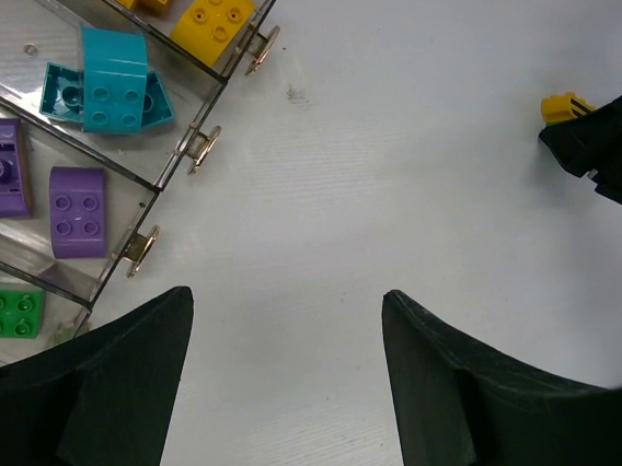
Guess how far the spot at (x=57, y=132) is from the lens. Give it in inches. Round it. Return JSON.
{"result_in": 11}
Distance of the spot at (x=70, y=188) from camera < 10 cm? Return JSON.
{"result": false}
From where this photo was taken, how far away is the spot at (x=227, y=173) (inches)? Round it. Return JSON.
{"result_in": 13}
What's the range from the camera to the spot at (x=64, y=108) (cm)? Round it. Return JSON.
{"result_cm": 27}
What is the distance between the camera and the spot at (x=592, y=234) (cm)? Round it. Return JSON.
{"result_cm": 49}
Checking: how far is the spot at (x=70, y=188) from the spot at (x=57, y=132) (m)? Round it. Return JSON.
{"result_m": 0.04}
